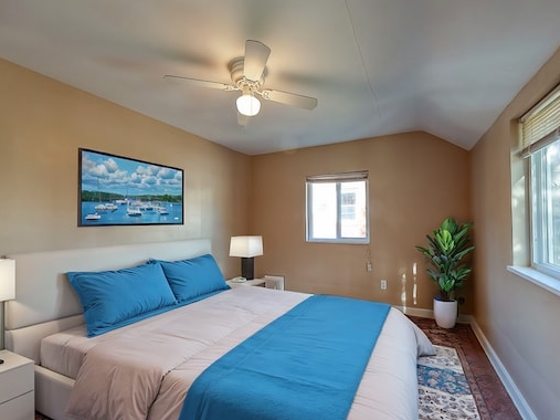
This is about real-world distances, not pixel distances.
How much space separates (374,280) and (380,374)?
2.56 meters

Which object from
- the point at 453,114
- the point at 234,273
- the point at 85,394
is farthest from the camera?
the point at 234,273

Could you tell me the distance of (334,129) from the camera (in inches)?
139

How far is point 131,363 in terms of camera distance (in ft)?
5.28

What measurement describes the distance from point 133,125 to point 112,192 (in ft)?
2.43

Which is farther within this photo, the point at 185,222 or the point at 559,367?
the point at 185,222

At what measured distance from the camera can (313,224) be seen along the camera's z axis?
173 inches

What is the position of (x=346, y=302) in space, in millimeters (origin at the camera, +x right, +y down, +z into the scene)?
(629, 862, 2567)

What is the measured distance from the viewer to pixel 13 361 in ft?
6.16

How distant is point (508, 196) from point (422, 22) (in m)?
1.50

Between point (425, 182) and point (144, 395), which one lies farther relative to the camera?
point (425, 182)

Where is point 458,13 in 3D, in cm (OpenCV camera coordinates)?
(92, -100, 137)

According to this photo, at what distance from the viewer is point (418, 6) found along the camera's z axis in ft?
4.52

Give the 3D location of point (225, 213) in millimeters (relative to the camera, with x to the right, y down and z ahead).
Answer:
(-791, 59, 4257)

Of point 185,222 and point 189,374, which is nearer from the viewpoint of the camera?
point 189,374

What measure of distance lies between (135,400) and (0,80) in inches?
92.9

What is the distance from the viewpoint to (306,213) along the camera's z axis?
4.34 m

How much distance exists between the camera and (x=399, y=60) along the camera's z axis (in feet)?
6.20

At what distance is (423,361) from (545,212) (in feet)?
5.20

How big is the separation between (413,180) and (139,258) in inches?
133

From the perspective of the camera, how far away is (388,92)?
243cm

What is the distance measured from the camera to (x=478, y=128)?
2.67m

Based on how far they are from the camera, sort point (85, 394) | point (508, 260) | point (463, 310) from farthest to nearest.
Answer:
point (463, 310)
point (508, 260)
point (85, 394)
